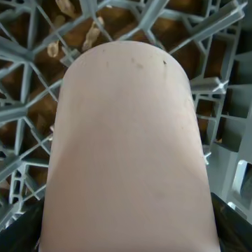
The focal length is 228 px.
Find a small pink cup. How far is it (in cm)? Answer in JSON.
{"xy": [124, 141], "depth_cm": 7.0}
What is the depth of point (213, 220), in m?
0.07
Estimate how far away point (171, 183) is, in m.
0.07
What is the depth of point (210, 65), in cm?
24.9
